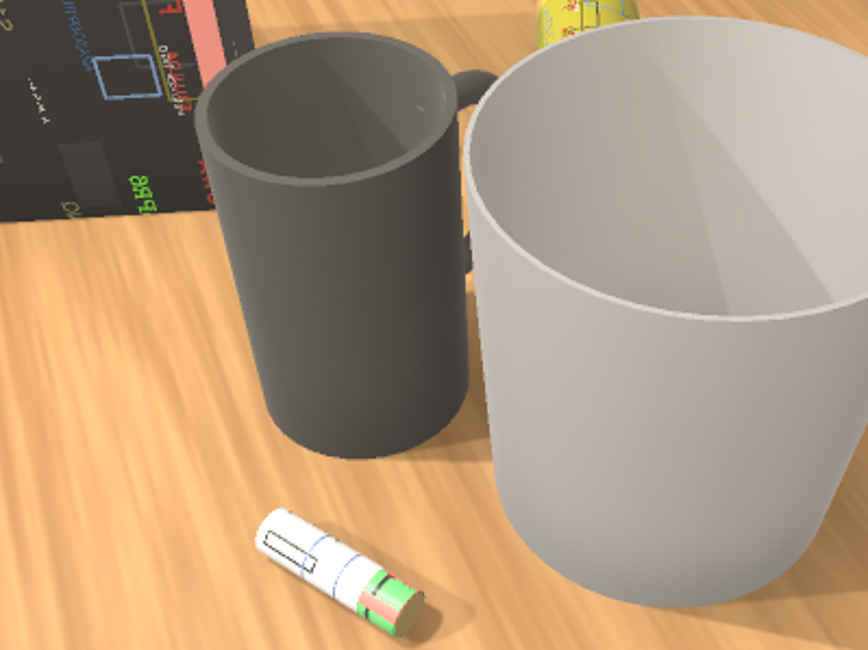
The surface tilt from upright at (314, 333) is 0 deg.
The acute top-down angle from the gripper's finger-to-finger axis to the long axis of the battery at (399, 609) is 37 deg.
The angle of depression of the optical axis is 45 deg.
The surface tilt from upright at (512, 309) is 2 deg.
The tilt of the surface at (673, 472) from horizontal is 87 deg.
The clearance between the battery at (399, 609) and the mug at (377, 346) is 2.8 cm.
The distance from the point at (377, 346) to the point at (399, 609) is 7.2 cm.
